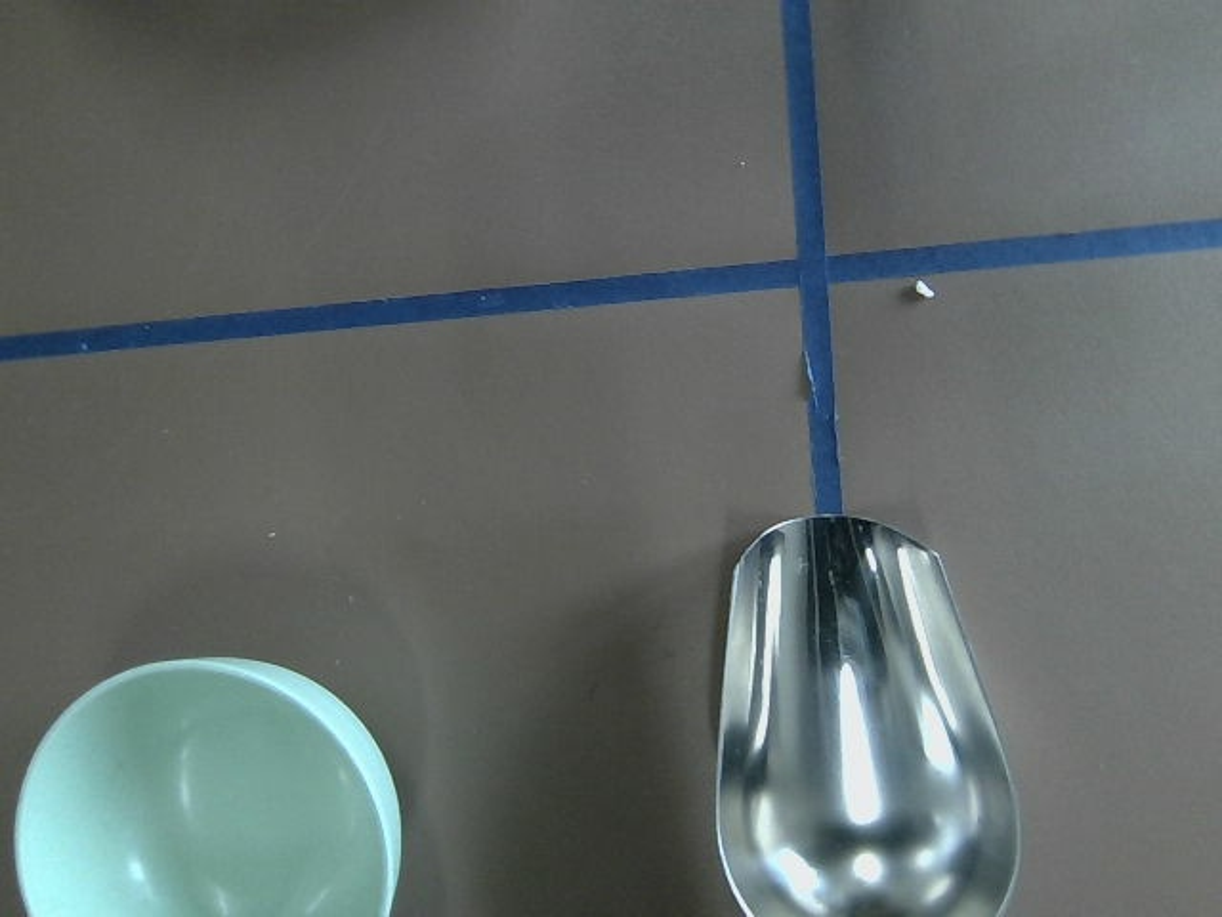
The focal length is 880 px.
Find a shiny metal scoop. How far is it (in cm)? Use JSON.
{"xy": [863, 782], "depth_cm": 29.9}
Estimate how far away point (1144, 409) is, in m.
0.309
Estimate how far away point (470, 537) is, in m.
0.338
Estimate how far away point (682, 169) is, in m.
0.324
